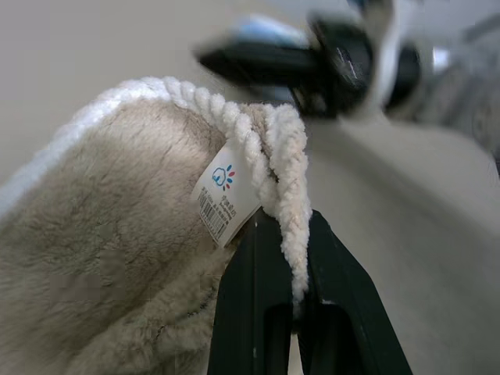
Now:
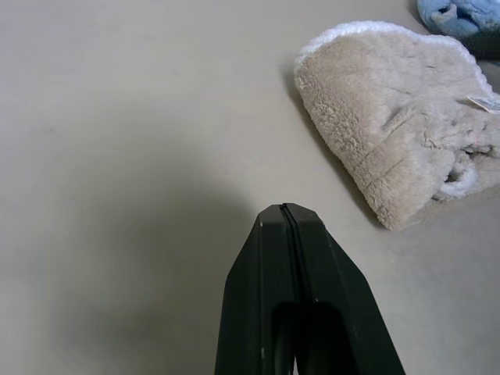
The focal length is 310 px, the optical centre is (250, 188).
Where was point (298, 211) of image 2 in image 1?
on the gripper
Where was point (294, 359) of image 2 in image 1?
on the gripper
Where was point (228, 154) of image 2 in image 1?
out of view
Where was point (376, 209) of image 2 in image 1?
out of view
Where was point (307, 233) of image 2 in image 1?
on the gripper
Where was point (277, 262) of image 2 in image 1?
on the gripper
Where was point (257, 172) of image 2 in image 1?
out of view
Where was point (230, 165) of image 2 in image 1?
out of view
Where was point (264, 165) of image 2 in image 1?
out of view
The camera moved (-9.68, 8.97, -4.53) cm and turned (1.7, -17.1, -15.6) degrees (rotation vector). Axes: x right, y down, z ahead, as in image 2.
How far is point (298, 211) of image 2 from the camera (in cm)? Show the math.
Match in image 1: it moves with the camera, so can't triangulate
Depth ≈ 8.3 cm
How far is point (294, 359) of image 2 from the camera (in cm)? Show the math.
Match in image 1: it moves with the camera, so can't triangulate
Depth ≈ 6.5 cm
